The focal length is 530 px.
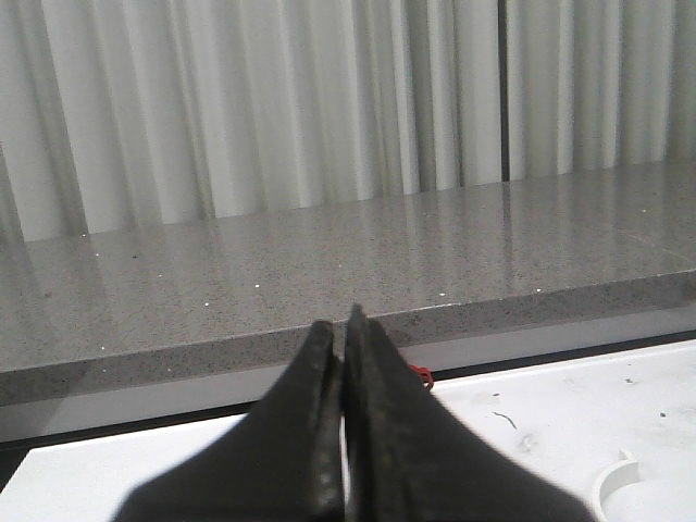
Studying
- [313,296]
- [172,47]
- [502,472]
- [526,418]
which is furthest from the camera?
[172,47]

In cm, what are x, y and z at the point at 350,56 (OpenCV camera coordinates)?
(0.4, -38.8, 114.8)

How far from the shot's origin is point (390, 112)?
122.2 centimetres

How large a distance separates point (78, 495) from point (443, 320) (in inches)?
16.29

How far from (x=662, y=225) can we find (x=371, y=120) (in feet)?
2.077

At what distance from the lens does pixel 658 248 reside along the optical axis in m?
0.723

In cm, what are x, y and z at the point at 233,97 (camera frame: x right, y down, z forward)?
(-25.0, -30.2, 115.8)

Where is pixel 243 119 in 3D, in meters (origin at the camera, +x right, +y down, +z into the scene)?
(-0.235, -0.261, 1.185)

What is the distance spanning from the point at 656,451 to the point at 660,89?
104.2cm

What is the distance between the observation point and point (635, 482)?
1.495 ft

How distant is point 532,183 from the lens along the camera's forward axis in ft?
4.067

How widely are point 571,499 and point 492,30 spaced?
4.070 feet

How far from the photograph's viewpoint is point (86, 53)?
1103mm

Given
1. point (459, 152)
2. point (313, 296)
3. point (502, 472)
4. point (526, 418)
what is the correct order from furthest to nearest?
point (459, 152)
point (313, 296)
point (526, 418)
point (502, 472)

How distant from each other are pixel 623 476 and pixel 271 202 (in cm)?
94.8

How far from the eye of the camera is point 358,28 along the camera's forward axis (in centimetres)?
114.3

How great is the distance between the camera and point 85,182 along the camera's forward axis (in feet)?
3.818

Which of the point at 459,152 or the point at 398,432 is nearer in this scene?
the point at 398,432

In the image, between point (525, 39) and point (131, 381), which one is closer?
point (131, 381)

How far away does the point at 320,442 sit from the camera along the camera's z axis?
0.074 m

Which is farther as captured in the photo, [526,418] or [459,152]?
[459,152]

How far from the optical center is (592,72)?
4.081ft

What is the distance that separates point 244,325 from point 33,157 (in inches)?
31.70
